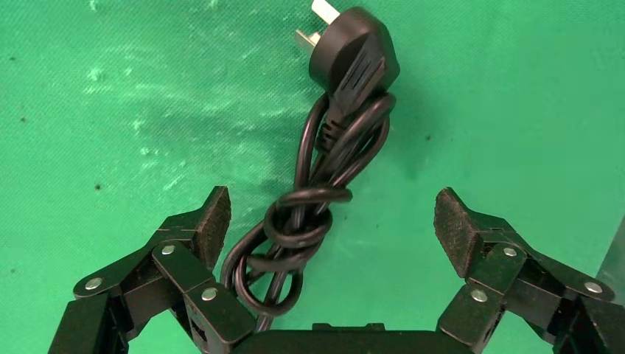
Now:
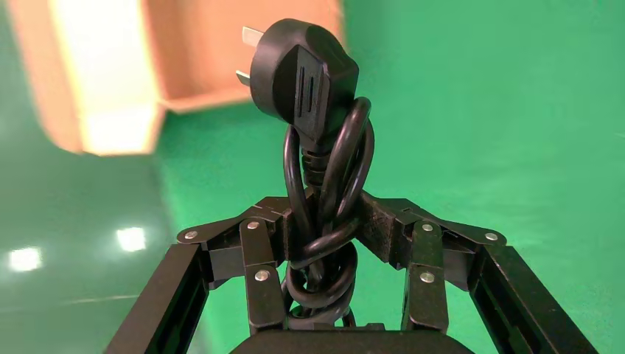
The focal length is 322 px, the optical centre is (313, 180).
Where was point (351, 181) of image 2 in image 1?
moved
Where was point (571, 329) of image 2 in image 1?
on the gripper
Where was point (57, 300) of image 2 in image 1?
out of view
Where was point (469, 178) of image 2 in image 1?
out of view
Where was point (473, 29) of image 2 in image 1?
out of view
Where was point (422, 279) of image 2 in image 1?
on the gripper
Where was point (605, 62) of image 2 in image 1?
out of view
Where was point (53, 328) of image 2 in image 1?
out of view
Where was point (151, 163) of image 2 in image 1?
out of view
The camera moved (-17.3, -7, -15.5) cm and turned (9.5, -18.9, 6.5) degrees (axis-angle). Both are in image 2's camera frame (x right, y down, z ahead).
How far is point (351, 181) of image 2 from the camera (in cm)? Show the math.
Match in image 1: it moved, so can't triangulate
Depth by eye ≈ 13.7 cm
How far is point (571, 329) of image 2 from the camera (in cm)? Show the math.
Match in image 1: it moves with the camera, so can't triangulate
Depth by eye ≈ 7.9 cm
